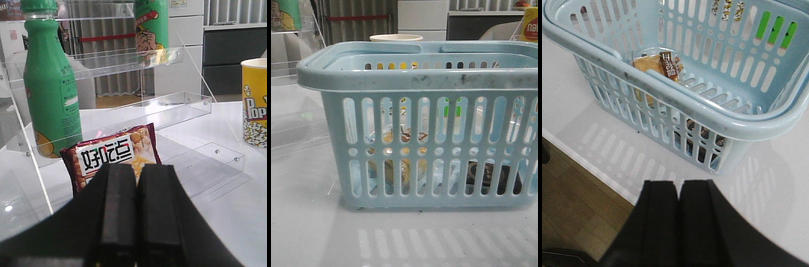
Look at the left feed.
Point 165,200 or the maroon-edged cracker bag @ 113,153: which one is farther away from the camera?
The maroon-edged cracker bag @ 113,153.
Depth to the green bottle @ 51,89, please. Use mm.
347 millimeters.
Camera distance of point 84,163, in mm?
349 millimeters.
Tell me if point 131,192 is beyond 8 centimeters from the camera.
Yes.
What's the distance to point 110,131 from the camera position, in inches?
16.0 inches.
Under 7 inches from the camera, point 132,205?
Yes.
